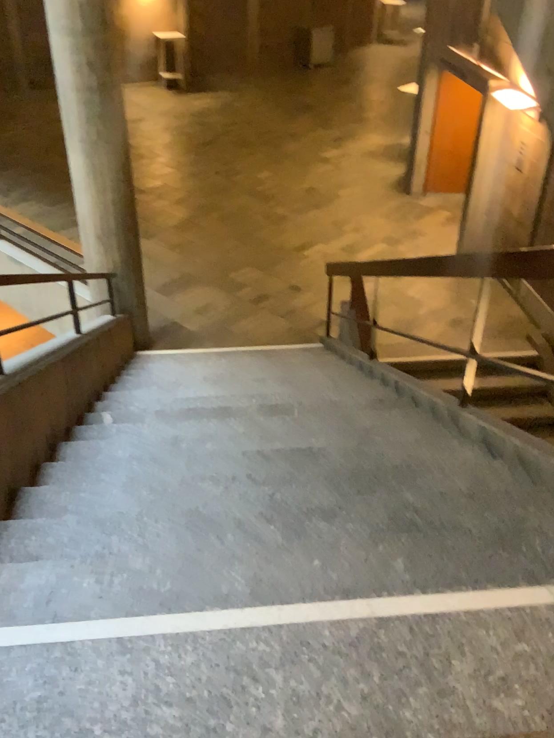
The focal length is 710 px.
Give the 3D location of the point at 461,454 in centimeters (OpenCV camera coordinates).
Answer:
(77, 36, 295)

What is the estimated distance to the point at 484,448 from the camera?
9.99ft

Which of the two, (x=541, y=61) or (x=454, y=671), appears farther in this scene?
(x=541, y=61)

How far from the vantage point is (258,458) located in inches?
121

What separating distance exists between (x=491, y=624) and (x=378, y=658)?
0.29 meters

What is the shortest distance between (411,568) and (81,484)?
1.38 metres

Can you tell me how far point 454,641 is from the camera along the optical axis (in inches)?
62.3

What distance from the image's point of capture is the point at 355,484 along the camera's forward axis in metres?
2.65

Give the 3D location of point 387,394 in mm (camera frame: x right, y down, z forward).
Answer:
(664, 154, 4214)

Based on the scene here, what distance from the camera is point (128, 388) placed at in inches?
175

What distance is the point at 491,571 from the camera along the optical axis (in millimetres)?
1895

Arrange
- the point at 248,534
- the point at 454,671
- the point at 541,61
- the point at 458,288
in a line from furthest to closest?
the point at 458,288, the point at 541,61, the point at 248,534, the point at 454,671

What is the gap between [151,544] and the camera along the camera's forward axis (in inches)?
83.1

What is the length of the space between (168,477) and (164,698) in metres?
1.40

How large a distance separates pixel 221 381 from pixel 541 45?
2645 mm

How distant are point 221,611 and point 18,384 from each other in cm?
146

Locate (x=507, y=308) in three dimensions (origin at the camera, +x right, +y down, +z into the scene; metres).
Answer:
(1.05, -0.28, 3.18)

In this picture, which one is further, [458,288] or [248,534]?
[458,288]

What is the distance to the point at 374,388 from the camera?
14.3 feet

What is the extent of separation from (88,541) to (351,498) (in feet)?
2.98

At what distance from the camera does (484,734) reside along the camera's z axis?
1399mm

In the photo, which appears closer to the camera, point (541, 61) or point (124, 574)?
point (124, 574)

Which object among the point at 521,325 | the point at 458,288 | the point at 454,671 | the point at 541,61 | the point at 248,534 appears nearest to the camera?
the point at 454,671
